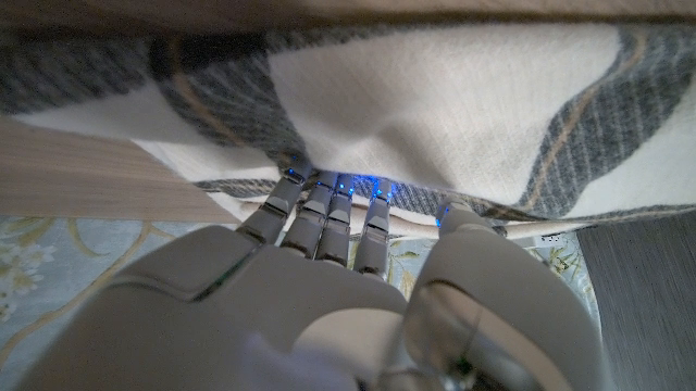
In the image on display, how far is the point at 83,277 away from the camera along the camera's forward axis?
0.303 metres

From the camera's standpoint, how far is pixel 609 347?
1390 mm

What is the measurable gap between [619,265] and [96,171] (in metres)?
2.156

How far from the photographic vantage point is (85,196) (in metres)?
0.236

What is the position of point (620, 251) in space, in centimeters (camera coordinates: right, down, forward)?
(155.1, 25.4, 139.9)

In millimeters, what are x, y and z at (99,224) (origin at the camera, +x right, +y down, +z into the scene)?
(-336, 25, 321)

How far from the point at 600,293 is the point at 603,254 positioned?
21.8 cm

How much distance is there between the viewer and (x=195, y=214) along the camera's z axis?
1.065 ft

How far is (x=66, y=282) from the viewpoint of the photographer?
0.970ft

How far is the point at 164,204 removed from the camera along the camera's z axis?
0.904 feet

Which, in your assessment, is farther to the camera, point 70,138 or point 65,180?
point 65,180

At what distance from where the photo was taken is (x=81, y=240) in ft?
1.016

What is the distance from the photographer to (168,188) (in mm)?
227

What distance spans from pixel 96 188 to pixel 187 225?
6.05 inches

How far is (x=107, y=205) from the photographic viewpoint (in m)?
0.268

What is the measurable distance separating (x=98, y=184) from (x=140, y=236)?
15.7 cm

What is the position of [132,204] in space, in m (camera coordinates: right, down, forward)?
(-0.246, 0.001, 0.270)

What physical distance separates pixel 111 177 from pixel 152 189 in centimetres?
3.1

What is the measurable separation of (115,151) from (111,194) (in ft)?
0.369
